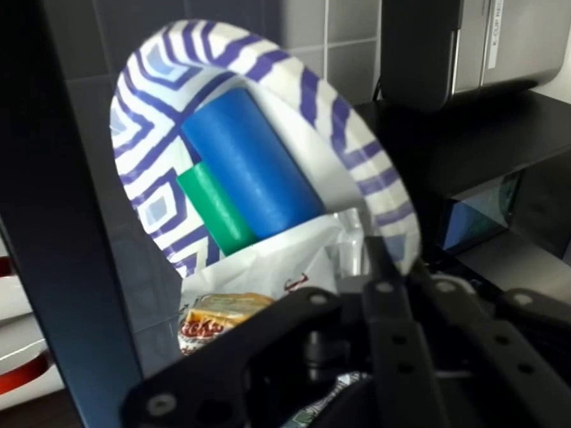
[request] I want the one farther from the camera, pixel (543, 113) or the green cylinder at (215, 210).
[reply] Pixel (543, 113), it's more distant.
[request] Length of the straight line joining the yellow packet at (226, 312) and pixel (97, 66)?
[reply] Looks like 46.3 cm.
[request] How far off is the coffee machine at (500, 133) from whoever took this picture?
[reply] It's about 52.9 cm away.
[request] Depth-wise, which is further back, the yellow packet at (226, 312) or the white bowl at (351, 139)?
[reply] The yellow packet, it's more distant.
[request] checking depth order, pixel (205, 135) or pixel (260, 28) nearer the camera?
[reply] Pixel (205, 135) is in front.
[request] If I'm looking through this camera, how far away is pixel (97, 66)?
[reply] It's 55.1 cm away.
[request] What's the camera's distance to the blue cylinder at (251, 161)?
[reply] It's roughly 18.6 cm from the lens.
